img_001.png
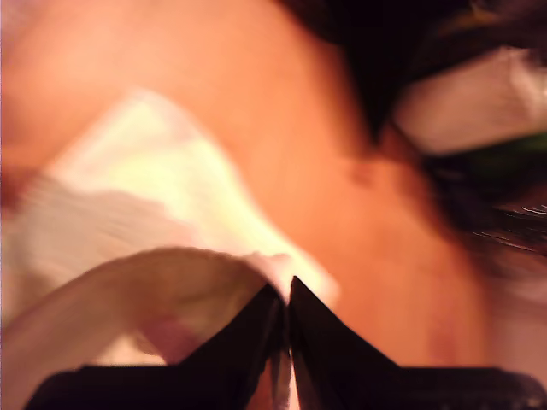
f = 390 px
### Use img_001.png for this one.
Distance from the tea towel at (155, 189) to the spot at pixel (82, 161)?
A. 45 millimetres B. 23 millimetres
A

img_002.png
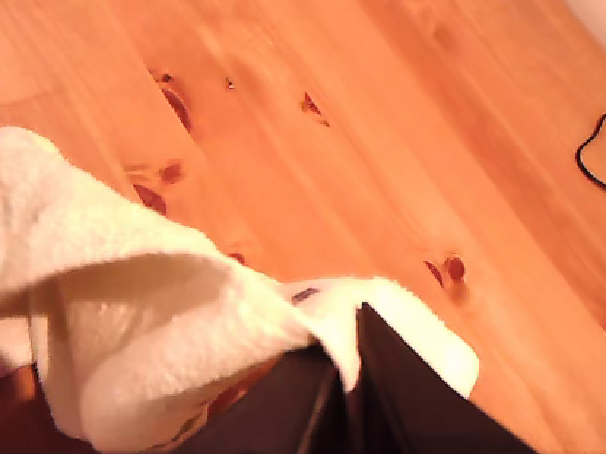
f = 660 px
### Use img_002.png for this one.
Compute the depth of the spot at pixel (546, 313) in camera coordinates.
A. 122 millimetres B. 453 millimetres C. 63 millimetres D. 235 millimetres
B

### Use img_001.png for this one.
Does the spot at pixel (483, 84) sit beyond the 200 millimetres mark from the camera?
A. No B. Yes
B

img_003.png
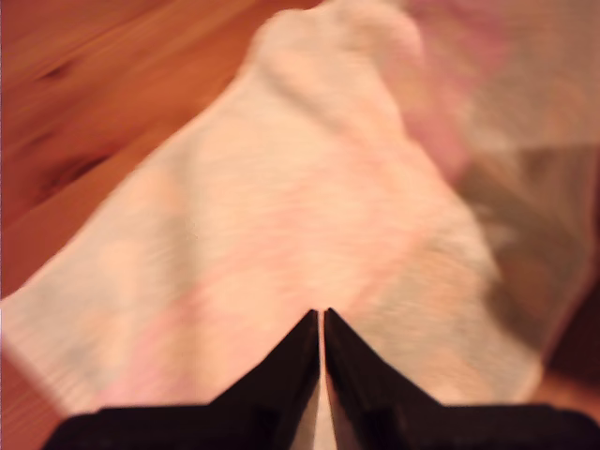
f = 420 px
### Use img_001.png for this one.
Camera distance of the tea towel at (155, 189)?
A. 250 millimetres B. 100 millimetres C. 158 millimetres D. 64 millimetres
A

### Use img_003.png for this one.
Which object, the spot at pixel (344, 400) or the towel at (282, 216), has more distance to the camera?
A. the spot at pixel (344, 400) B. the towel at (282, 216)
B

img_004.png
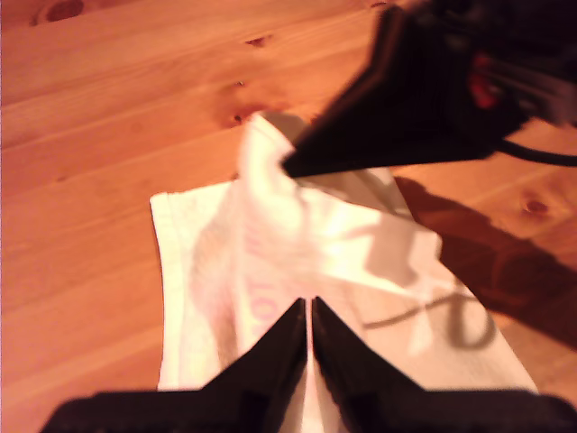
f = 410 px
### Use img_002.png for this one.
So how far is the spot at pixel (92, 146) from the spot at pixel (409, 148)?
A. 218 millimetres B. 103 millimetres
A

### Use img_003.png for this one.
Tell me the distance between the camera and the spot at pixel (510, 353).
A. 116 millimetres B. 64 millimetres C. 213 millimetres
C

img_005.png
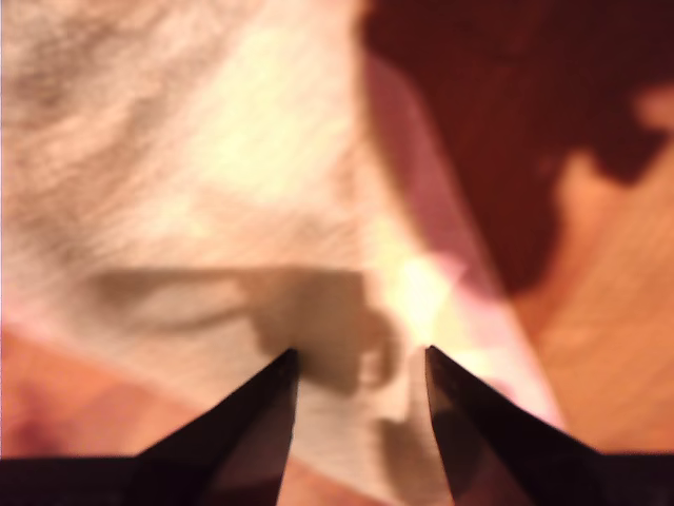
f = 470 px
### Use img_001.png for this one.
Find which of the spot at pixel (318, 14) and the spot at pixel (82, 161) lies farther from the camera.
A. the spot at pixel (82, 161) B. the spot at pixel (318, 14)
B

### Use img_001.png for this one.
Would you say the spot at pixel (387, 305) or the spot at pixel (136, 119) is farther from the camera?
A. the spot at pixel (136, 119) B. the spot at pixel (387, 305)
B

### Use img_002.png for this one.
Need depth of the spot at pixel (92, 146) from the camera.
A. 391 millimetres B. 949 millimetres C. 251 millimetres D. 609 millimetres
A

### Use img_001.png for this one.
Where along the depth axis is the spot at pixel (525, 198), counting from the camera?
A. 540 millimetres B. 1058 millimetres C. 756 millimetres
A

